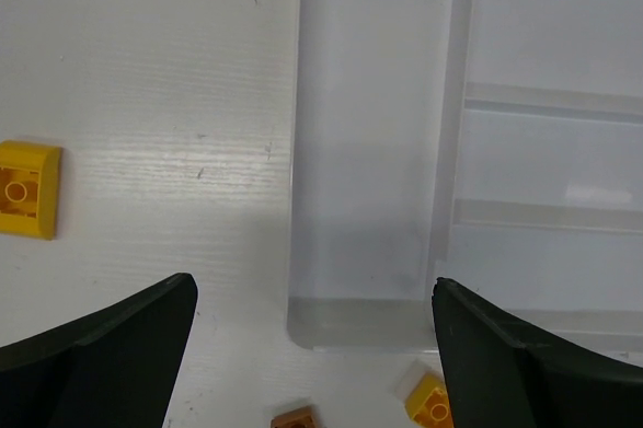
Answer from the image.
In the direction the gripper is pointing, how far off is the small yellow plastic brick located at [23, 194]?
a) 19 cm
b) 11 cm
b)
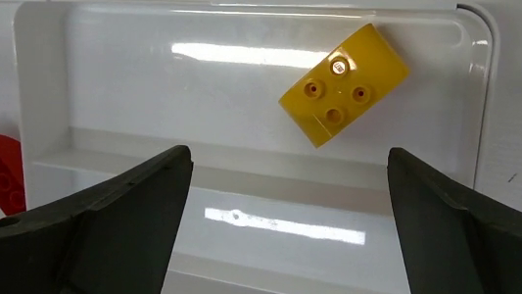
In the direction the gripper is pointing, how far off is the red lego located at [1, 151]?
a) 11 cm
b) 6 cm
b)
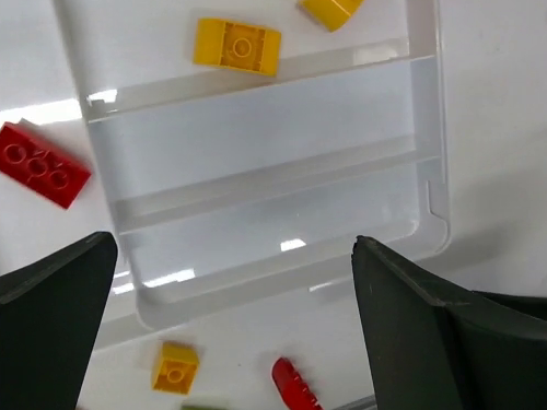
In the direction the gripper is pointing, how far off is the red lego located at [19, 153]?
a) 25 cm
b) 12 cm
b)
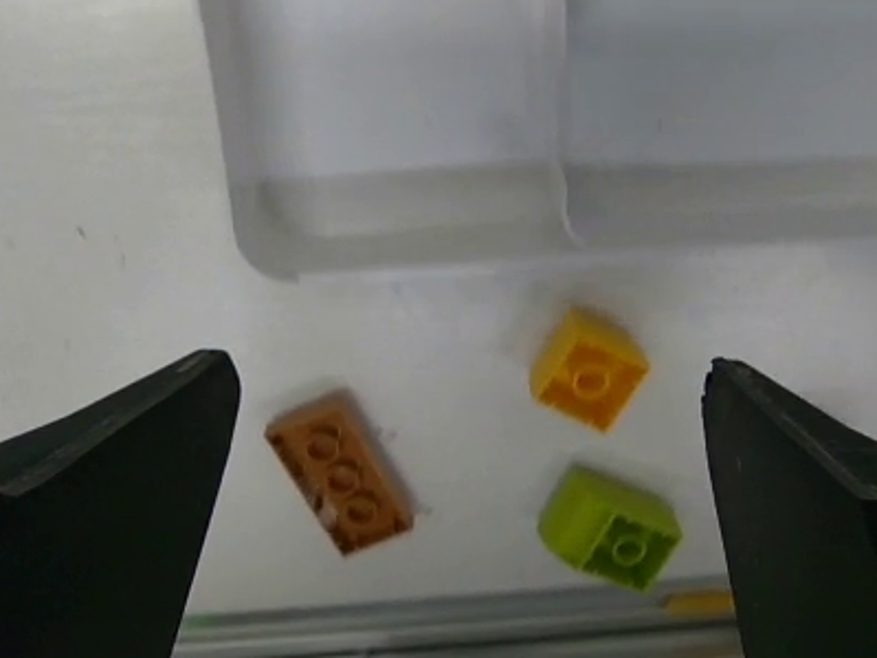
In the direction the gripper is pointing, how far off is the small yellow plastic brick located at [590, 368]?
a) 62 cm
b) 17 cm
c) 9 cm
d) 32 cm
c)
